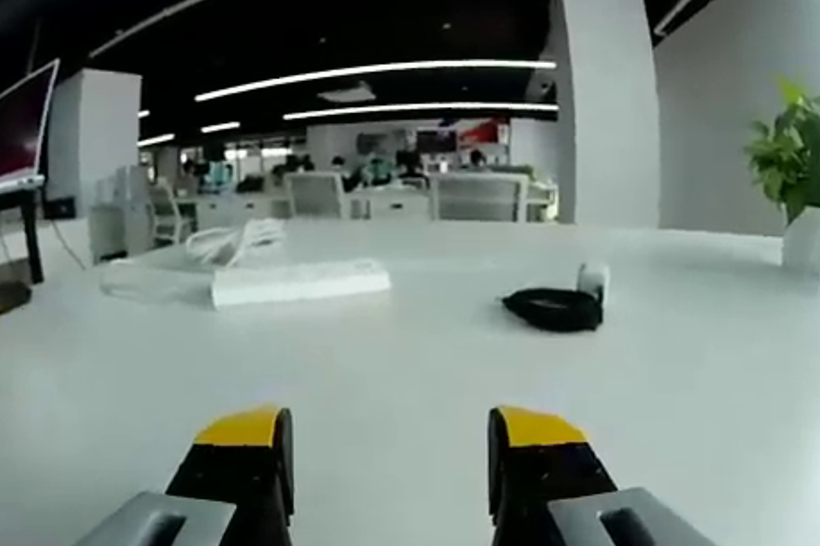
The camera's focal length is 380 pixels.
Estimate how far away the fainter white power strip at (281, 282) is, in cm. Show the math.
True size: about 21.2 cm
Opposite edges: (211, 289), (388, 273)
Size in the image = sqrt((388 - 211)^2 + (289 - 273)^2) = 178 px
Depth = focal length * true size / size in the image = 380 * 21.2 / 178 = 45.3 cm
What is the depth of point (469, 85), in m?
4.252
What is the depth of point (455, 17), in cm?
314.0
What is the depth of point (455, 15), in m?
3.103
